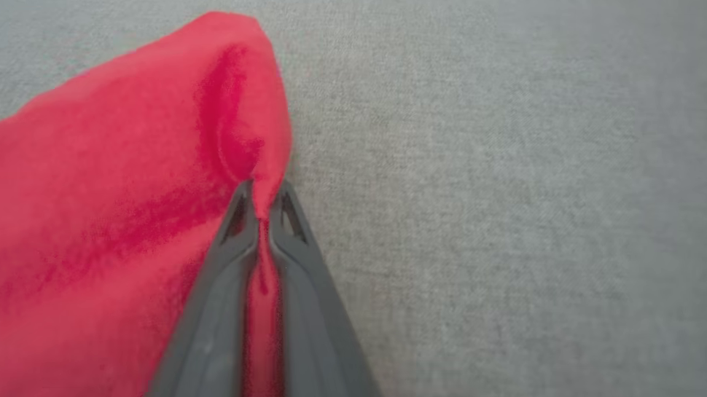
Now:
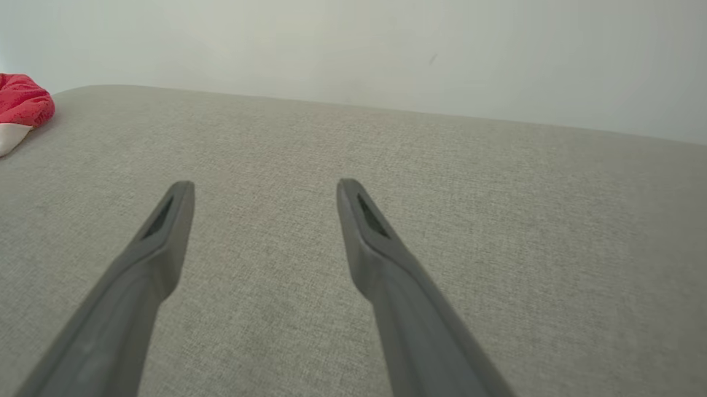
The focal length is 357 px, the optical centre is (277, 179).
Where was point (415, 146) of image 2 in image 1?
[138, 11]
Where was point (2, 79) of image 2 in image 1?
out of view
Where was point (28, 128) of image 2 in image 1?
out of view
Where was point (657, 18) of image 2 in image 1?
out of view
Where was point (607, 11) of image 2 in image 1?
out of view
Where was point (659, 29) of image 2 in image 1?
out of view
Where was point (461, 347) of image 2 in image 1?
on the gripper
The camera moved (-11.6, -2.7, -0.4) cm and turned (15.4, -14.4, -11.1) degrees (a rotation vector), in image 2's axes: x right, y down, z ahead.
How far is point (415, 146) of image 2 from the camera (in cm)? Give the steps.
Match in image 1: (138, 11)
Lens distortion: small
Without the rotation = (138, 11) rotated by (-15.4, 14.4, 11.1) degrees = (262, 111)
Disparity in x = 262 - 415 = -153 px
Pixels from centre = 262 - 277 = -15 px
Depth = (focal length * move right - pixels from centre * move ahead) / disparity = (357 * (-11.6) - (-15) * (-0.4)) / (-153) = (-4141.2 - 6) / (-153) = -4147.2 / (-153) = 27.1 cm
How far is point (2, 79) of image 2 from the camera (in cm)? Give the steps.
Match in image 1: out of view, so can't triangulate
Depth by eye: about 44.7 cm
